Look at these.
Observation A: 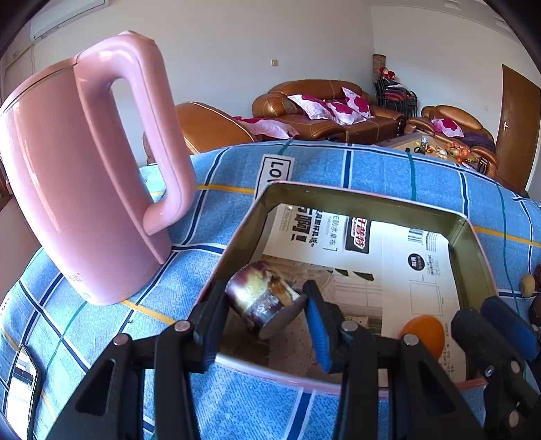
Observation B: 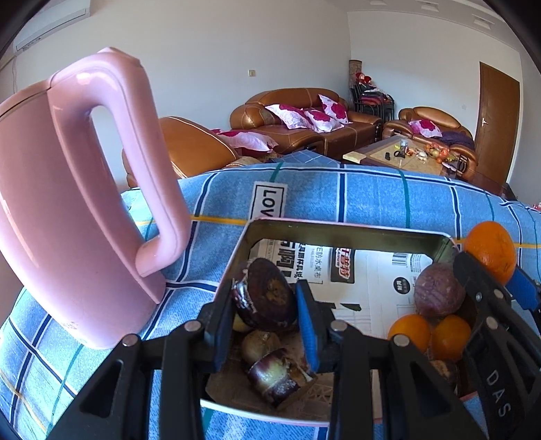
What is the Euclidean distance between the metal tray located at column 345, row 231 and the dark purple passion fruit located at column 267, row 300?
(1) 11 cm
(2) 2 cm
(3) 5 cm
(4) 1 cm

1

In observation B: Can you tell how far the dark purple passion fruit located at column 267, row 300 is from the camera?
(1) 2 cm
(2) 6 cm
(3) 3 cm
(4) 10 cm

4

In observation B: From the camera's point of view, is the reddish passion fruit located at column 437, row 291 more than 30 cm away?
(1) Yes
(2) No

2

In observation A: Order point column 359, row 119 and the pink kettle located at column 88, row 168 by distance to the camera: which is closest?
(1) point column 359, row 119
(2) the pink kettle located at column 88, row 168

2

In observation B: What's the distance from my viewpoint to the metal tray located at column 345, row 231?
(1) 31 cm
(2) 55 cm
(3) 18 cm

3

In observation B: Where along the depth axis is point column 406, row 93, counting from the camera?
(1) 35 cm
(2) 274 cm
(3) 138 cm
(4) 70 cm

2

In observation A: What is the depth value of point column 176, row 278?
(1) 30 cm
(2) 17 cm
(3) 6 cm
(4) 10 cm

2

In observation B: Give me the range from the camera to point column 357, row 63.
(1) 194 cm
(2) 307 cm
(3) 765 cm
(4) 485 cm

2

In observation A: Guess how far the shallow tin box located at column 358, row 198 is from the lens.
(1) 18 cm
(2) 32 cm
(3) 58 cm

1

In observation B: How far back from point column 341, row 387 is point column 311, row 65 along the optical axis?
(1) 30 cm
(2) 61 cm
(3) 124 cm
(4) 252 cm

4

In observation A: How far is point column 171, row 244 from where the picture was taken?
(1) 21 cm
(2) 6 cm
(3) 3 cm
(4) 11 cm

1

